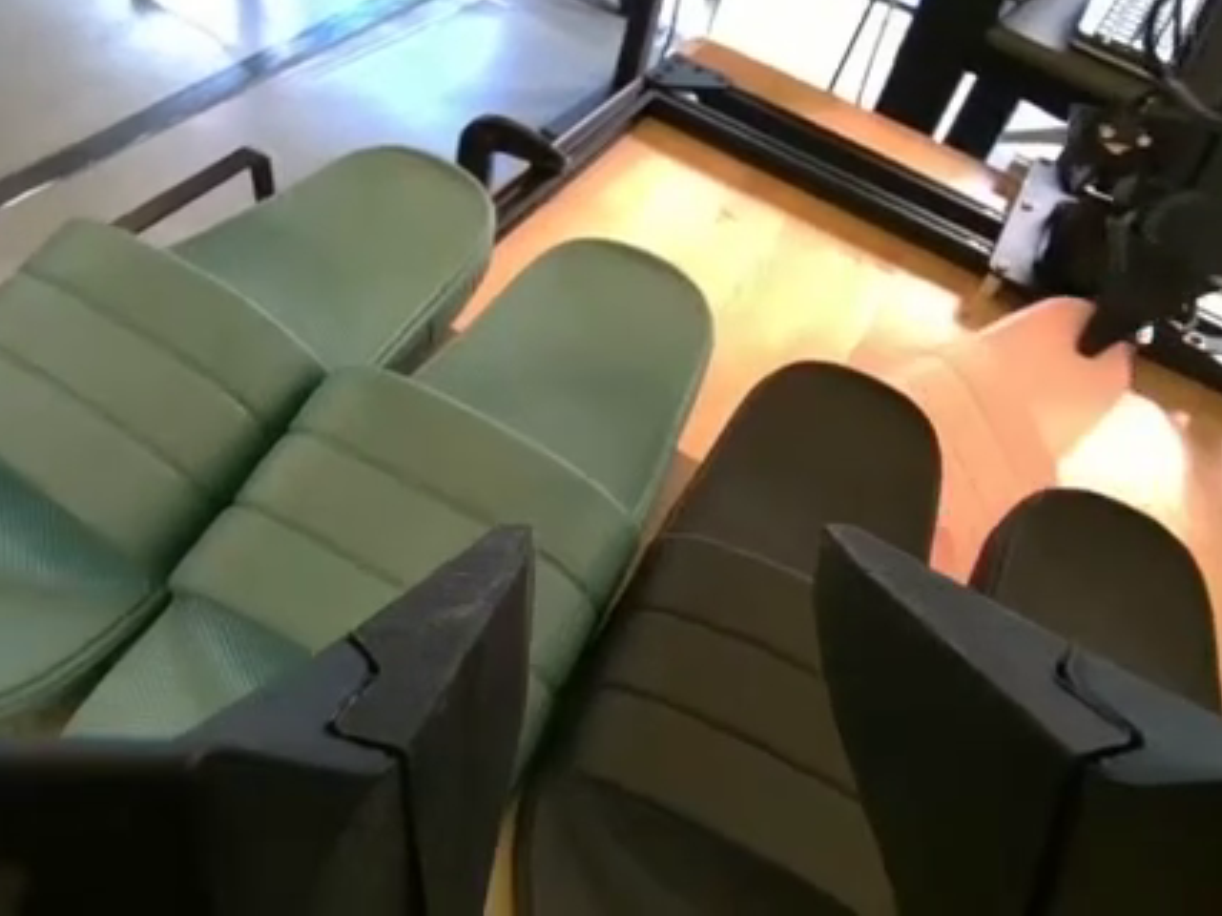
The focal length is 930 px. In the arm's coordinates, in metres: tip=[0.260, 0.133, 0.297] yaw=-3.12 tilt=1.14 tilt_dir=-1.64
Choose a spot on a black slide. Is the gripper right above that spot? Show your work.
Black slide: at (691, 805)
Where the gripper would land: (533, 888)
Gap right in the image ≈ 0.030 m
Gap up in the image ≈ 0.013 m
Image right, in the arm's axes = (cos(yaw), sin(yaw)) = (cos(-3.12), sin(-3.12)) = (-1.000, -0.022)
Image up, in the arm's axes = (-sin(yaw), cos(yaw)) = (0.022, -1.000)
Move = gap right × image right + gap up × image up = 0.030 × (-1.000, -0.022) + 0.013 × (0.022, -1.000) = (-0.030, -0.014) m
Target = tip + move = (0.260, 0.133) + (-0.030, -0.014) = (0.230, 0.119) m
Length of the move = √((-0.030)² + (-0.014)²) = 0.033 m
Lined up (within 0.02 m)? 0.033 ≥ 0.02, so no
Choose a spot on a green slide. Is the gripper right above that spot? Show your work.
Green slide: at (107, 390)
Where the gripper would land: (533, 888)
Gap right in the image ≈ -0.108 m
Gap up in the image ≈ 0.086 m
Image right, in the arm's axes = (cos(yaw), sin(yaw)) = (cos(-3.12), sin(-3.12)) = (-1.000, -0.022)
Image up, in the arm's axes = (-sin(yaw), cos(yaw)) = (0.022, -1.000)
Move = gap right × image right + gap up × image up = -0.108 × (-1.000, -0.022) + 0.086 × (0.022, -1.000) = (0.110, -0.084) m
Target = tip + move = (0.260, 0.133) + (0.110, -0.084) = (0.370, 0.049) m
Length of the move = √(0.110² + (-0.084)²) = 0.138 m
Lined up (within 0.02 m)? 0.138 ≥ 0.02, so no
